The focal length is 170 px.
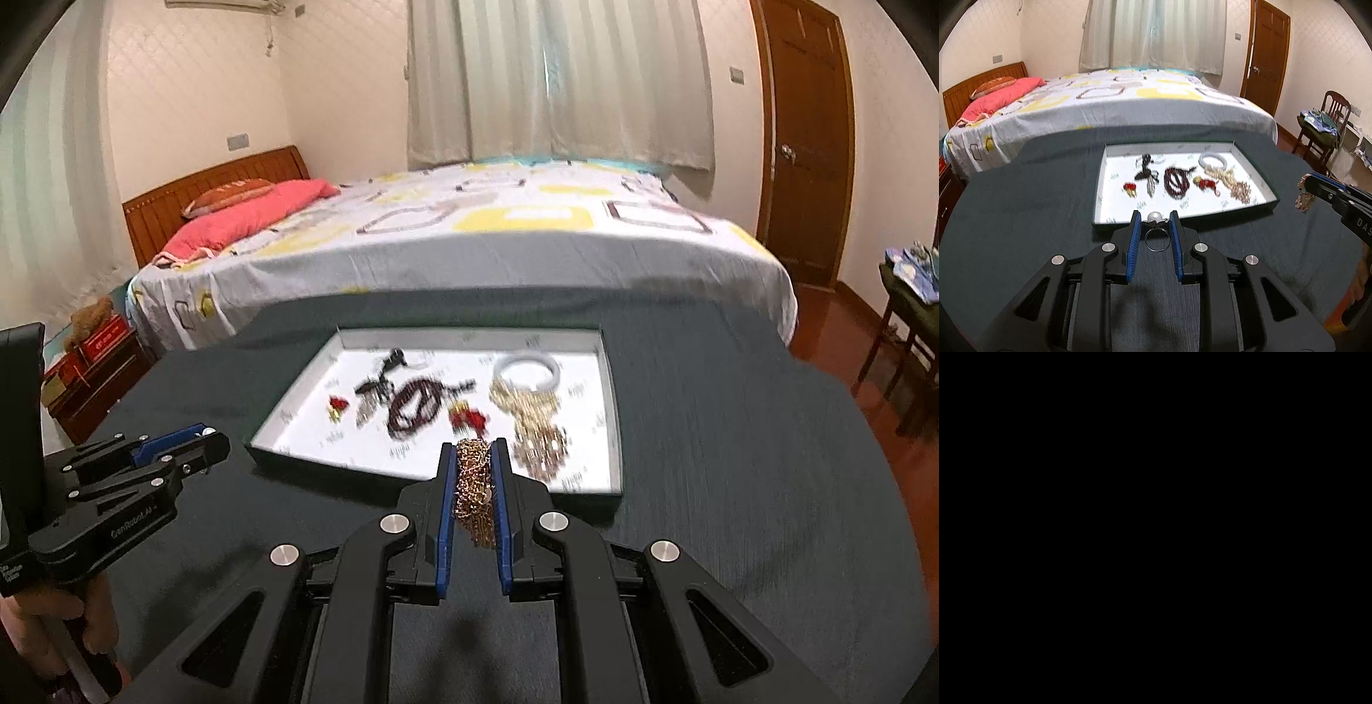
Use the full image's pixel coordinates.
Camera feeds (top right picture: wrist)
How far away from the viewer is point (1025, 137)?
20.14 inches

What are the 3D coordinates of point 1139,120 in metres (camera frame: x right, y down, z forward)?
(-0.055, -0.187, 0.553)

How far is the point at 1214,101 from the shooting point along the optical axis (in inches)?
22.48

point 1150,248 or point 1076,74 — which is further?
point 1076,74

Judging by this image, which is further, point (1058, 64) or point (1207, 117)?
point (1058, 64)

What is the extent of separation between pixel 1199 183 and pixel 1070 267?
0.275 m

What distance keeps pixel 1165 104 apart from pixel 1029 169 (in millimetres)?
467

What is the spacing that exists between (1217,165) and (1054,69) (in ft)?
6.919

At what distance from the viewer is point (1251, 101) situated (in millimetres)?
1916

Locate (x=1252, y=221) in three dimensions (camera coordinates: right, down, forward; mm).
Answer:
(170, 82, 250)

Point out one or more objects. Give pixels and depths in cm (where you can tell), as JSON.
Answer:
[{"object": "dark tabletop", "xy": [1020, 217], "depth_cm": 22.4}, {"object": "red bead coil", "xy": [1177, 181], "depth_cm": 31.5}, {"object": "tray", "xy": [1268, 186], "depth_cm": 28.2}, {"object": "bed", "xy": [1128, 108], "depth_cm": 53.6}, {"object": "white bangle", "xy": [1213, 160]}]

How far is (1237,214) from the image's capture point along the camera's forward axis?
9.45 inches

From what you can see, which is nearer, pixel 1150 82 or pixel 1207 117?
pixel 1207 117

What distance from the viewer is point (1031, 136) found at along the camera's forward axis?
513mm

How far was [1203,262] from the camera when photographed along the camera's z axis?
0.223 feet

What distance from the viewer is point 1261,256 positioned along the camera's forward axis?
0.197 meters

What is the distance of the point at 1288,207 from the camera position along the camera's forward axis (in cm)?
27.2

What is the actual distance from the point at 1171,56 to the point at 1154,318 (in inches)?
77.75
